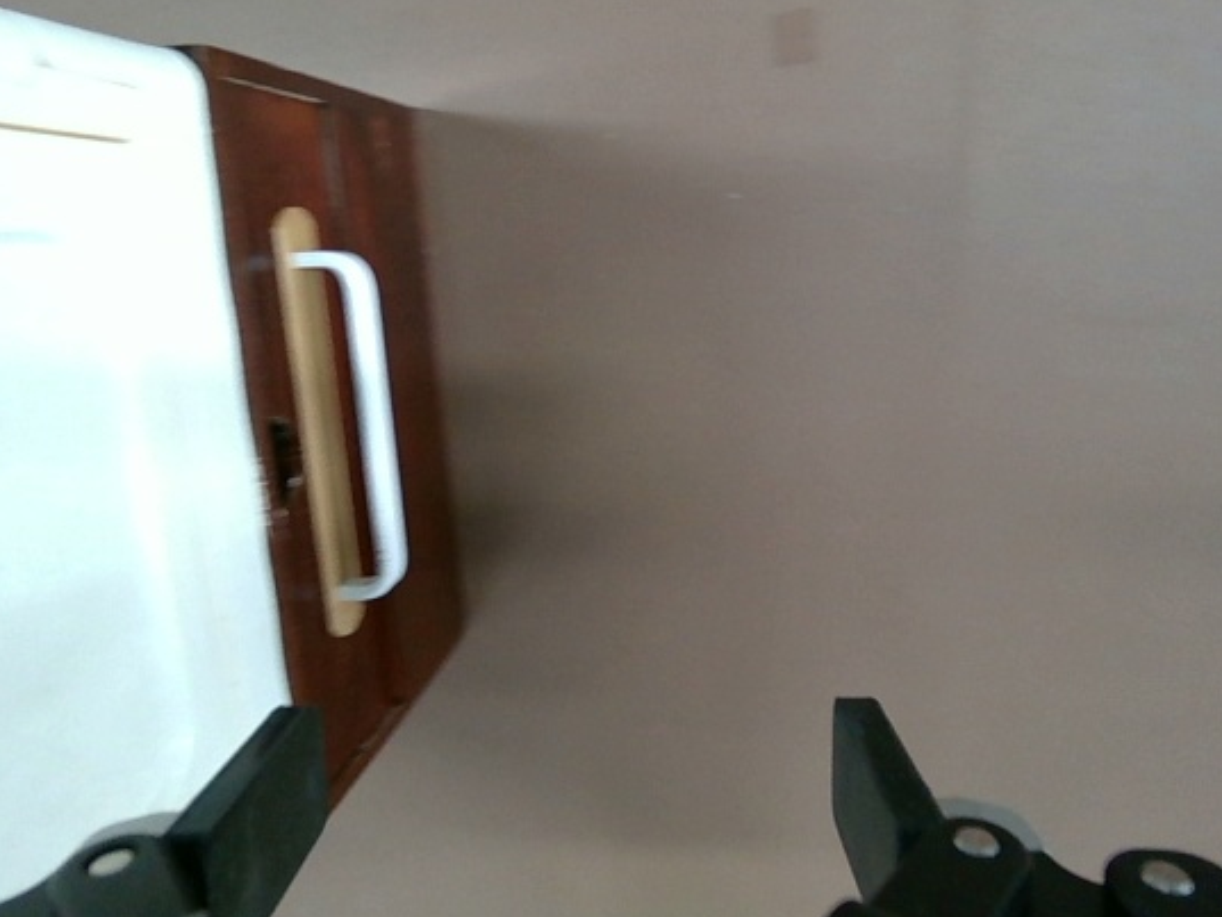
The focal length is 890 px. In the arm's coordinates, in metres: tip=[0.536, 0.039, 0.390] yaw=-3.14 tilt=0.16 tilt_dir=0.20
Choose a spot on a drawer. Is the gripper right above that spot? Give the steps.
Drawer: at (415, 451)
Where the gripper would land: (715, 352)
Gap right in the picture: about -0.174 m
Gap up in the picture: about -0.055 m
Picture right, in the arm's axes = (cos(yaw), sin(yaw)) = (cos(-3.14), sin(-3.14)) = (-1.000, -0.002)
Picture up, in the arm's axes = (-sin(yaw), cos(yaw)) = (0.002, -1.000)
Move = gap right * picture right + gap up * picture up = -0.174 * (-1.000, -0.002) + (-0.055) * (0.002, -1.000) = (0.174, 0.055) m
Target = tip + move = (0.536, 0.039) + (0.174, 0.055) = (0.710, 0.094) m
Length of the move = sqrt(0.174^2 + 0.055^2) = 0.182 m
Lined up (within 0.02 m)? 0.182 >= 0.02, so no
